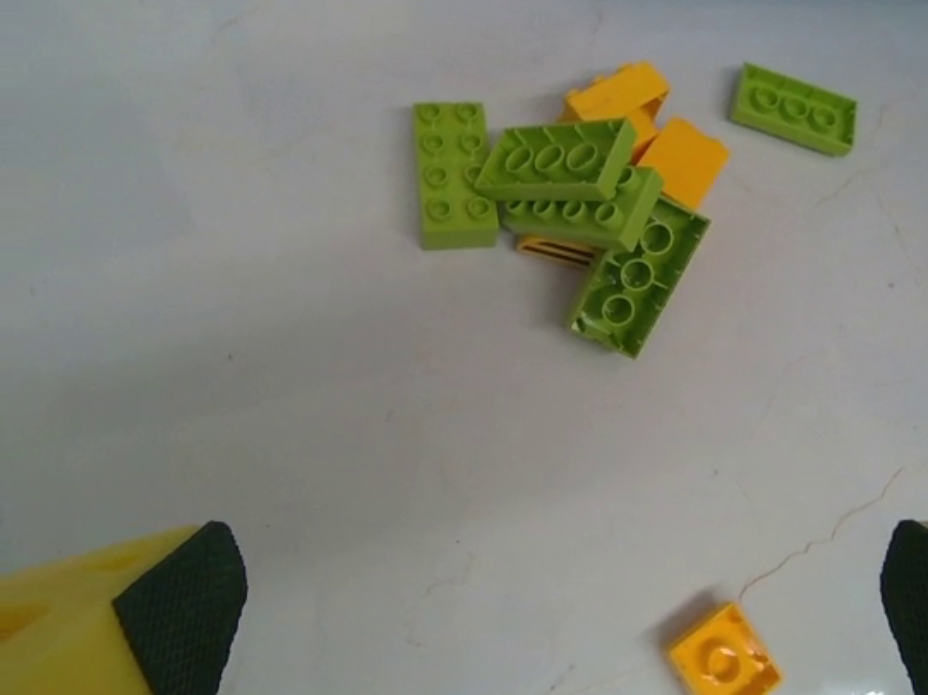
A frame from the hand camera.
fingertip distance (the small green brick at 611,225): 16 centimetres
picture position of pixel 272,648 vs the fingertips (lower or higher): lower
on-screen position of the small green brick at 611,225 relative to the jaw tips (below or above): above
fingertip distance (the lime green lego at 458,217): 20 centimetres
